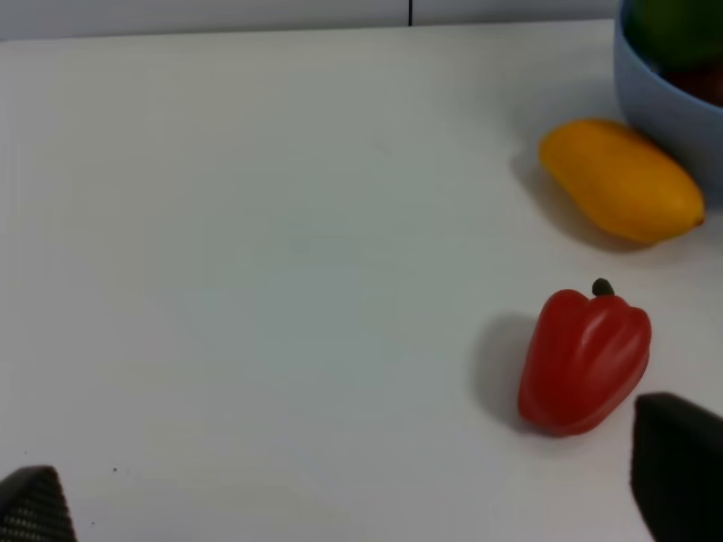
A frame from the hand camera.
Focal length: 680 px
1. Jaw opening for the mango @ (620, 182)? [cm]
5.8 centimetres
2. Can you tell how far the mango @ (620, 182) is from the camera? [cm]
39.7 centimetres
